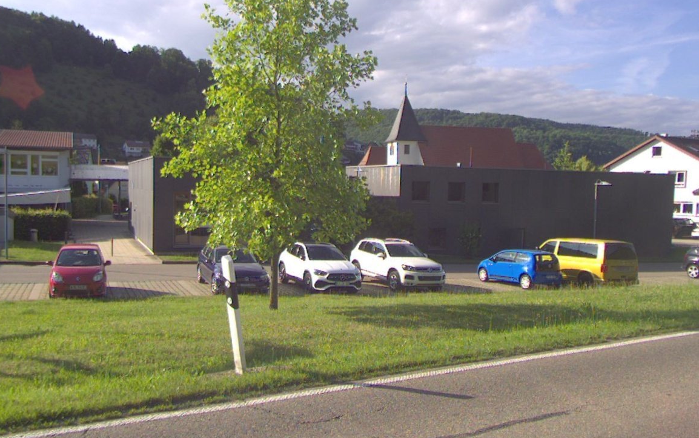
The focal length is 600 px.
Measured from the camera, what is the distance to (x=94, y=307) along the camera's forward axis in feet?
42.3

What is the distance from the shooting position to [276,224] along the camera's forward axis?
12738 millimetres

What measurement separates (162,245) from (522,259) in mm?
17535

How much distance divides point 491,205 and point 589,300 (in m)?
26.3

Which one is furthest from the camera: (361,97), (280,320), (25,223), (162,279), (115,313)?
(25,223)

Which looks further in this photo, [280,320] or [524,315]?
[524,315]

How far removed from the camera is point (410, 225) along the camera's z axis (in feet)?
112

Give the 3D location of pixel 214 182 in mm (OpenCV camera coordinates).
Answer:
(-3098, -786, 13321)

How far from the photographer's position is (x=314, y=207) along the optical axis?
11765mm

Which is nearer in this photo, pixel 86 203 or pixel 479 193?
pixel 479 193

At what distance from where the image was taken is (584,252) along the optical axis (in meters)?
25.2

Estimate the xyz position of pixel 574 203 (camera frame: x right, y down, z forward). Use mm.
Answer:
(14893, -986, 42446)

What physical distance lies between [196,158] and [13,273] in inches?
480

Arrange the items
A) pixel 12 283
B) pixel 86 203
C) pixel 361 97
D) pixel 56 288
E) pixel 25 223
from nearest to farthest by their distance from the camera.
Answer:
1. pixel 361 97
2. pixel 56 288
3. pixel 12 283
4. pixel 25 223
5. pixel 86 203

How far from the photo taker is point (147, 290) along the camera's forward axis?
17.6m

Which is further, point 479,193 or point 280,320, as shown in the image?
point 479,193

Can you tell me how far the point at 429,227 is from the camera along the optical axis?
3973cm

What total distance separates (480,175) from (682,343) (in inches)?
1238

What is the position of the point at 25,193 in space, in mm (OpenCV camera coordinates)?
(-22457, -1721, 38914)

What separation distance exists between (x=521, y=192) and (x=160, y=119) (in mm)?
32097

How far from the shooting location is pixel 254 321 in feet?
31.4

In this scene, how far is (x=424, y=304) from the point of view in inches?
486

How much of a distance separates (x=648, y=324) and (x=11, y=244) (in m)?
27.5
